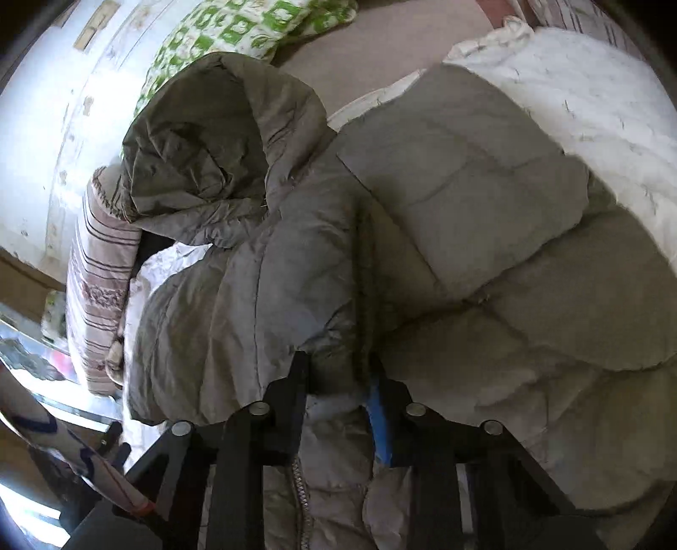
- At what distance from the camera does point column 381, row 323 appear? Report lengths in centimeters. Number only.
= 13.3
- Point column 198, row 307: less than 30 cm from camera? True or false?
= True
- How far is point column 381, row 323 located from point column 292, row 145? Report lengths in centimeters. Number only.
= 23.2
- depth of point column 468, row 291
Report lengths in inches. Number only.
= 4.5
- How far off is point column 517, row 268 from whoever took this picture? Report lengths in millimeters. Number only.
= 102
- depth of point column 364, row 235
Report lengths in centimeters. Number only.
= 13.5
